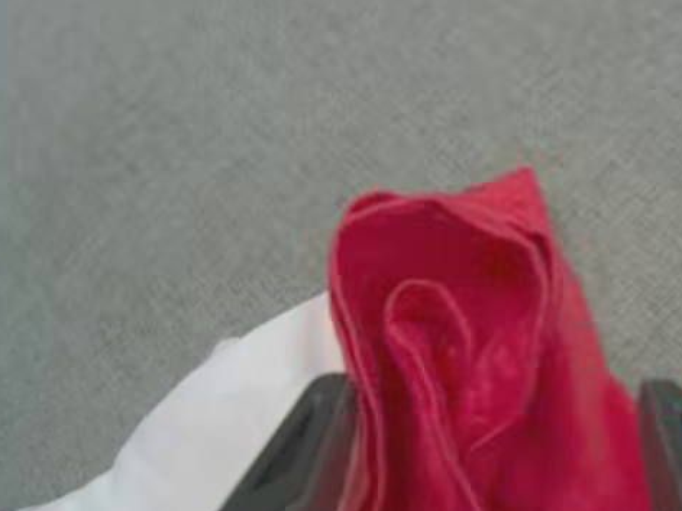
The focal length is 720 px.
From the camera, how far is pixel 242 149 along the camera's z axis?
248mm

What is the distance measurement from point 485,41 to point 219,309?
11.6 cm

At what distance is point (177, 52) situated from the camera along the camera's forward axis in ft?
0.96

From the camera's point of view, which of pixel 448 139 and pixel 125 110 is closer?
pixel 448 139

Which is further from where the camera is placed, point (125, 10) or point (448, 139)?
point (125, 10)

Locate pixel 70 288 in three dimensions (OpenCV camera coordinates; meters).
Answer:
(-0.089, 0.012, 0.253)

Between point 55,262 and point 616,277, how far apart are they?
19.0 centimetres

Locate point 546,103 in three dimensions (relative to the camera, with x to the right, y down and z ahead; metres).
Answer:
(0.059, -0.044, 0.204)

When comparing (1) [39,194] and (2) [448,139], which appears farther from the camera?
(1) [39,194]

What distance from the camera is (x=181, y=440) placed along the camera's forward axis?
0.550 feet

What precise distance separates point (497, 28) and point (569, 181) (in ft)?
0.22

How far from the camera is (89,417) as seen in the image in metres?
0.22

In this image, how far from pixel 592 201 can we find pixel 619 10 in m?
0.07

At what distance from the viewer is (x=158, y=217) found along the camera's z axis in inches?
9.82

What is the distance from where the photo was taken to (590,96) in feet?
0.66

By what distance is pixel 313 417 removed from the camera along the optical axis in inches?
3.81

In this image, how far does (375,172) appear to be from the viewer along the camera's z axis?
0.713ft

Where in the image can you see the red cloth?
(471, 391)
